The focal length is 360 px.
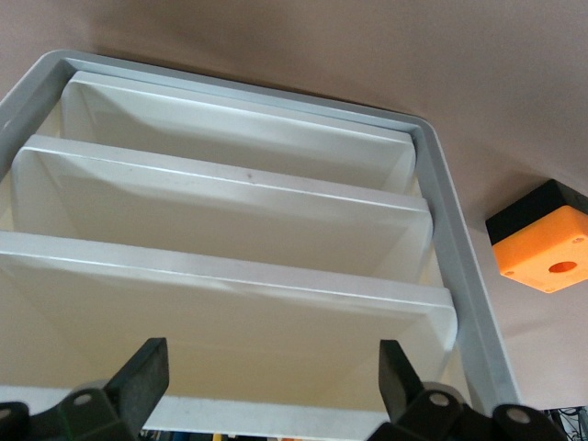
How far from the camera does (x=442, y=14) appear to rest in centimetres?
22.1

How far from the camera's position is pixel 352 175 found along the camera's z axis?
0.304 meters

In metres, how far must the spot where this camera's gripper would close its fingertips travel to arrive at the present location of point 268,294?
0.036

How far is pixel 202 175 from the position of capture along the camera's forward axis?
22.0 cm

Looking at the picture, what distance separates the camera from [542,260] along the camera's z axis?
31.5 cm

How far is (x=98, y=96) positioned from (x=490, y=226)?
14.65 inches

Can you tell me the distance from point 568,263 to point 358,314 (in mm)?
245

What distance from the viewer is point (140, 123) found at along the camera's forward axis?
0.898 feet

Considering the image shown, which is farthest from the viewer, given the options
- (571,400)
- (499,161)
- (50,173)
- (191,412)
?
(571,400)

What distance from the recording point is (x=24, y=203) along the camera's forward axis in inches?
8.18

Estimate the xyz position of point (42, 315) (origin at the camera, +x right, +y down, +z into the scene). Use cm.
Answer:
(-15.3, 5.5, 21.2)

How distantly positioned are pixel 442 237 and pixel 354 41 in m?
0.142

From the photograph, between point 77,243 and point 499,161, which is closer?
point 77,243

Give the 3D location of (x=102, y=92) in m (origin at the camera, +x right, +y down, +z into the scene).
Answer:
(-0.138, -0.094, 0.250)

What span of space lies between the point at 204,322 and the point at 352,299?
93 millimetres

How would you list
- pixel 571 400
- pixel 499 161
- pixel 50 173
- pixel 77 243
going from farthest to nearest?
pixel 571 400 > pixel 499 161 > pixel 50 173 > pixel 77 243

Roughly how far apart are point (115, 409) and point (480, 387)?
0.162 metres

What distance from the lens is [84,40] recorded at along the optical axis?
0.252 metres

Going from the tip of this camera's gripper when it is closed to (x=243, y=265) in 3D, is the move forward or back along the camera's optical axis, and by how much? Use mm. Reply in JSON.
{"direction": "forward", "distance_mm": 21}

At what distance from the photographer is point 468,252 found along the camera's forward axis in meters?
0.211

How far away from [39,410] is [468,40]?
1.030 feet

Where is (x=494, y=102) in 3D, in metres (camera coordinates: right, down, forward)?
(0.148, -0.091, 0.265)

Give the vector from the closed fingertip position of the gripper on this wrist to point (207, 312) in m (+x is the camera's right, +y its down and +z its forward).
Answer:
(-0.042, -0.010, 0.044)

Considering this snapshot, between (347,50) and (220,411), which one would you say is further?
(347,50)

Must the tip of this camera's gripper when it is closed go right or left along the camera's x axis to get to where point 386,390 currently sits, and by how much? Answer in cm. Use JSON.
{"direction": "right", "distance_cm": 4.6}

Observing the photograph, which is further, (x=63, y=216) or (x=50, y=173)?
(x=63, y=216)

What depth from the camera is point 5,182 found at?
196mm
